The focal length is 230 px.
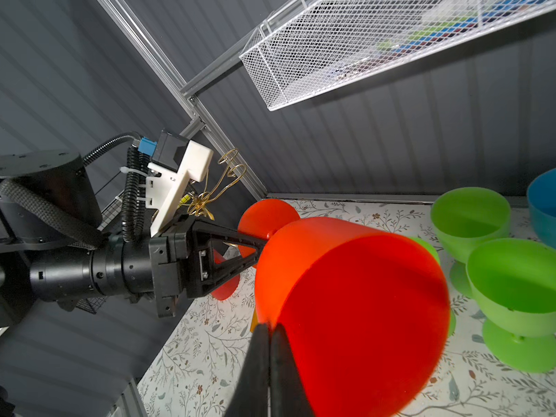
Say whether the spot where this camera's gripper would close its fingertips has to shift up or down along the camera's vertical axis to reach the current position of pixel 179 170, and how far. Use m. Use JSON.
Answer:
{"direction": "up", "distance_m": 0.081}

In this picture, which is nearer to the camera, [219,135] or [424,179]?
[424,179]

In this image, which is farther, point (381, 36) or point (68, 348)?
point (68, 348)

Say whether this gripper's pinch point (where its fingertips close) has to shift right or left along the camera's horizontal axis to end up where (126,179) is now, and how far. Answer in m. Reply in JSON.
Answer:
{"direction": "left", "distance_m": 0.130}

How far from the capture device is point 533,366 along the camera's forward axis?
320 mm

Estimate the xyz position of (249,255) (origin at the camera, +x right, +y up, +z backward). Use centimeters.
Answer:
(-3.1, -4.6, -24.8)

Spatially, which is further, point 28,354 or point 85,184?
point 28,354

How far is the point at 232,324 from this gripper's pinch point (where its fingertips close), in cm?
61.0

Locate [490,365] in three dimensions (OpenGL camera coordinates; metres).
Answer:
(0.297, -0.206, -0.342)

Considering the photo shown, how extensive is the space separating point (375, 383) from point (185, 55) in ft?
2.62

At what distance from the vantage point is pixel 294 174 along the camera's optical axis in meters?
0.82

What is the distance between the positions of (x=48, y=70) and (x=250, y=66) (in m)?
0.54

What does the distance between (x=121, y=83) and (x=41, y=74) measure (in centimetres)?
16.9

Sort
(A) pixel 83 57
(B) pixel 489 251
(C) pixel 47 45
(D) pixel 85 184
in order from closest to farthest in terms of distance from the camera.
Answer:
(D) pixel 85 184
(B) pixel 489 251
(C) pixel 47 45
(A) pixel 83 57

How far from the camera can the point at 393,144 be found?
21.01 inches

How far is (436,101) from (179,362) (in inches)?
33.34

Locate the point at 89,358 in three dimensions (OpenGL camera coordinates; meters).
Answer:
(-0.529, -0.395, -0.646)

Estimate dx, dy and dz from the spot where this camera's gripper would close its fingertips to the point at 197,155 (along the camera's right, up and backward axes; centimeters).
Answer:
(-6.9, 9.3, -11.2)

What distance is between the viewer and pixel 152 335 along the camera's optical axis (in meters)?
0.76

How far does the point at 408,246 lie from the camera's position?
0.11m

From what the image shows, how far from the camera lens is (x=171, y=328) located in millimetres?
800

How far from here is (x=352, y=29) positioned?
13.79 inches

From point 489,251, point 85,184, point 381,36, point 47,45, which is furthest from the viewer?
point 47,45

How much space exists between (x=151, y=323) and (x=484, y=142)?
0.97 metres

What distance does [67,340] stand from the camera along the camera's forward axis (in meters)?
0.61

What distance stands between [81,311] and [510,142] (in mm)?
1032

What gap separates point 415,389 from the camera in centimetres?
11.1
